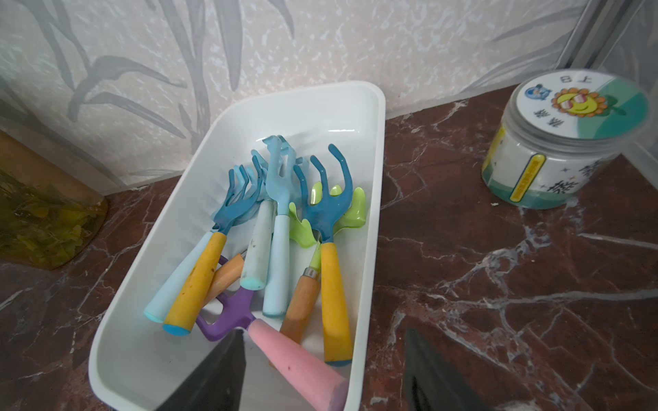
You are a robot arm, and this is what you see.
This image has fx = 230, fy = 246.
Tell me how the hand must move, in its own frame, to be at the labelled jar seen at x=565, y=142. 0.181 meters right, 0.051 meters up and 0.113 meters forward in the gripper frame.
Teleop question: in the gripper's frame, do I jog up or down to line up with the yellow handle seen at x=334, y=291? To aim directly at the yellow handle seen at x=334, y=291, the end effector must shift, in its own frame, down.
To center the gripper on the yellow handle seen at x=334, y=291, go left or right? Should be right.
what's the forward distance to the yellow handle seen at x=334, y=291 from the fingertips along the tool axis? About 0.098 meters, forward only.
